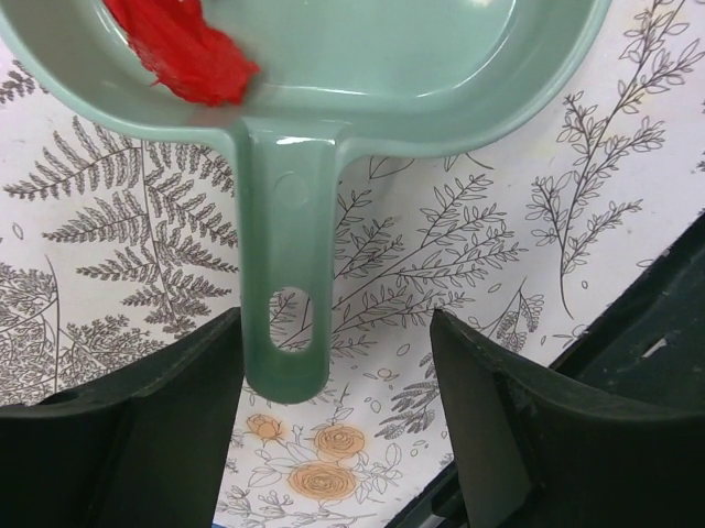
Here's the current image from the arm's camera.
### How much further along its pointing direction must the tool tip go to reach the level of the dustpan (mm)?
In the gripper's forward direction, the gap from the tips to the dustpan measures 42 mm.

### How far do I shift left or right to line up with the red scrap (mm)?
Laterally, the red scrap lies away from the gripper tips by 38 mm left.

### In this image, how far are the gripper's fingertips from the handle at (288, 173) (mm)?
Distance from the claw tips to the handle is estimated at 61 mm.

